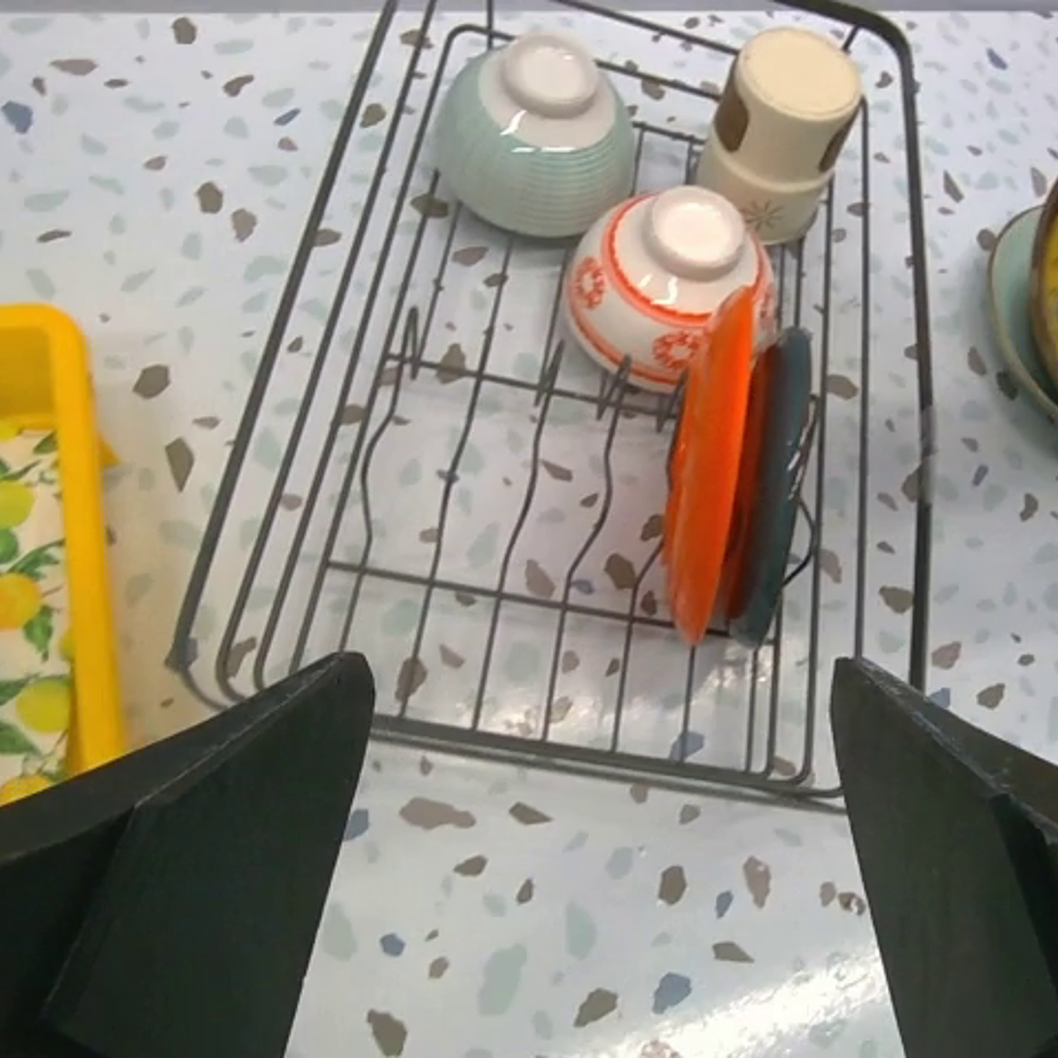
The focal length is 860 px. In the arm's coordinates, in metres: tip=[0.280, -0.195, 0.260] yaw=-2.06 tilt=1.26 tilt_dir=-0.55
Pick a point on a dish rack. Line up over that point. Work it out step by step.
Dish rack: at (479, 585)
Going straight down, the gripper lands at: (502, 818)
Error right in the picture ~ -0.018 m
Error up in the picture ~ 0.104 m
Picture right, in the arm's axes = (cos(yaw), sin(yaw)) = (cos(-2.06), sin(-2.06)) = (-0.470, -0.883)
Picture up, in the arm's axes = (-sin(yaw), cos(yaw)) = (0.883, -0.470)
Move = error right * picture right + error up * picture up = -0.018 * (-0.470, -0.883) + 0.104 * (0.883, -0.470) = (0.100, -0.033) m
Target = tip + move = (0.280, -0.195) + (0.100, -0.033) = (0.380, -0.228) m
Length of the move = sqrt(0.100**2 + (-0.033)**2) = 0.105 m
Lined up before the move (within 0.02 m)? 0.105 >= 0.02, so no
